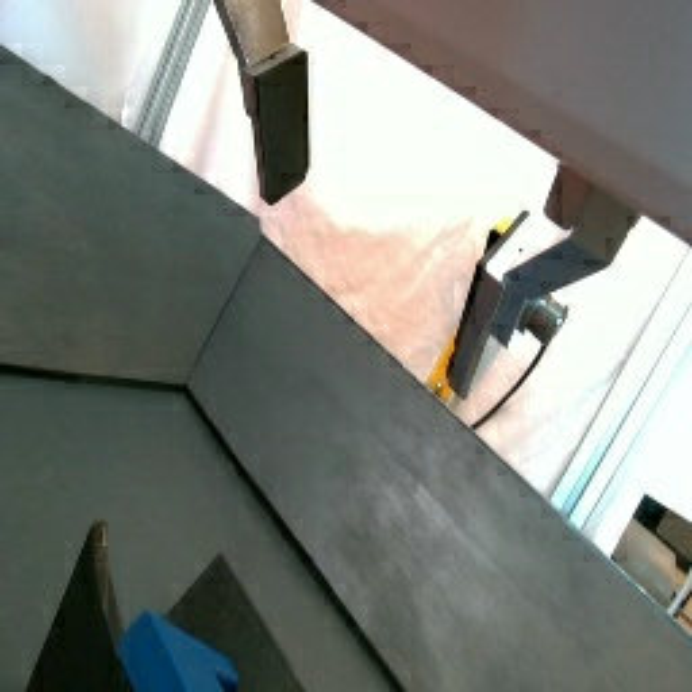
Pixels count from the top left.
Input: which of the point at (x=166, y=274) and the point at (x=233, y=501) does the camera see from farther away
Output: The point at (x=166, y=274).
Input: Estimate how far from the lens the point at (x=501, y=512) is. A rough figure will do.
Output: 0.41m.
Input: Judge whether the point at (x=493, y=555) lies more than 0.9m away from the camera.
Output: No.
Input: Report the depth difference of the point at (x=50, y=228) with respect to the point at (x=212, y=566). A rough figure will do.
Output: 0.10m.
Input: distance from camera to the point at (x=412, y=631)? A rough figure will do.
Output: 0.35m.
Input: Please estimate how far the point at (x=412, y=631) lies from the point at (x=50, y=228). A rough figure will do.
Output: 0.41m.
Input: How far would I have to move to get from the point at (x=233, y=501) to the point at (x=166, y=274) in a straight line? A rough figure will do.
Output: 0.21m.
